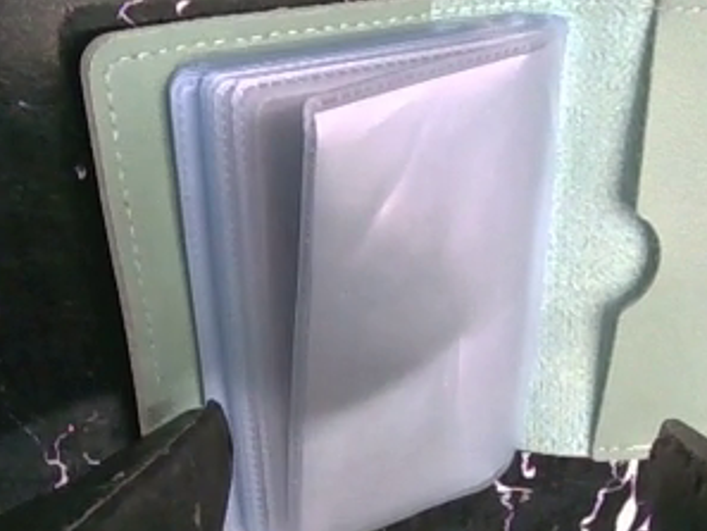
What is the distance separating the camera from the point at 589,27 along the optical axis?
0.165 m

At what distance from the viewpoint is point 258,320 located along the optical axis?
0.157 metres

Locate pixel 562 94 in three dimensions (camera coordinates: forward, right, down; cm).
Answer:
(17.0, 3.8, -3.1)

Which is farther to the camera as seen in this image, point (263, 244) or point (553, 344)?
point (553, 344)

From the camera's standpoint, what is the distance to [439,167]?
0.153 m

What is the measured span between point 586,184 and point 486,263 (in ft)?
0.092

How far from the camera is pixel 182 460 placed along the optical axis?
0.406 feet

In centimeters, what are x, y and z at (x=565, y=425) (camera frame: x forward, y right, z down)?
(20.3, 4.7, 3.6)

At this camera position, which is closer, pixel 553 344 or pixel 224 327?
pixel 224 327

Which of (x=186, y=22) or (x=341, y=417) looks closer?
(x=186, y=22)

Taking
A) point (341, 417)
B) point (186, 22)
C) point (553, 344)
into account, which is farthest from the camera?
point (553, 344)

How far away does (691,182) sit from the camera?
0.577ft

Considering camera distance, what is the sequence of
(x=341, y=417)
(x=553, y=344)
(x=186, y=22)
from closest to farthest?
(x=186, y=22)
(x=341, y=417)
(x=553, y=344)

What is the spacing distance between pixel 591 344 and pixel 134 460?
10.8cm

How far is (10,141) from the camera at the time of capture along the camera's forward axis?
141 millimetres

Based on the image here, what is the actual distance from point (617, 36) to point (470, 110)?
35 mm

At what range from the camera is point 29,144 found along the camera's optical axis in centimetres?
14.2

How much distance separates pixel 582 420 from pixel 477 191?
0.231 ft

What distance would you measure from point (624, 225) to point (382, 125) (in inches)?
2.47

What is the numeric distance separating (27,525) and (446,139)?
3.40 inches

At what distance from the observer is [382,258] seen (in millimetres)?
154

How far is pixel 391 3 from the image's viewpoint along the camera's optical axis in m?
0.155

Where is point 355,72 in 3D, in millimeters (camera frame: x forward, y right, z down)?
(147, 1, -30)
